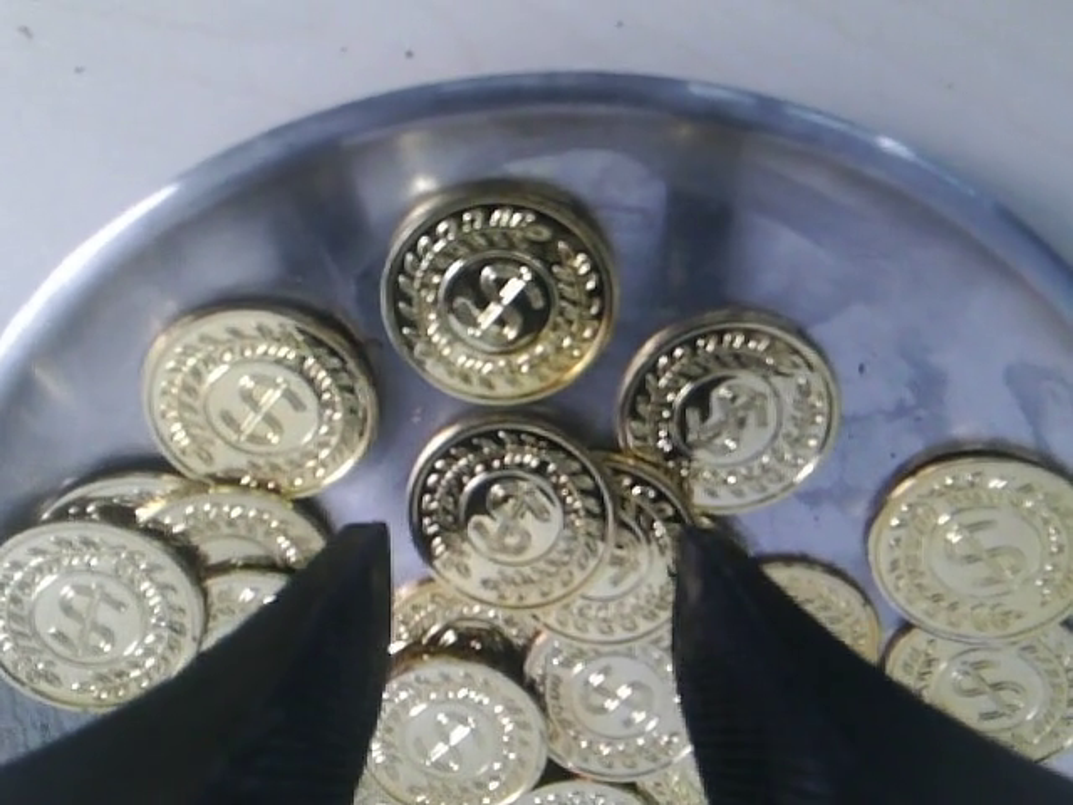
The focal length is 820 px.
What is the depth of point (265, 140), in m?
0.11
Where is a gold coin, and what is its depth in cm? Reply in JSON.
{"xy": [497, 277], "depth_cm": 12.0}
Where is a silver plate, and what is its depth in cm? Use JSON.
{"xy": [731, 197], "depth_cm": 11.7}
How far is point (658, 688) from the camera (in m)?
0.15
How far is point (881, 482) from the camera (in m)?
0.14
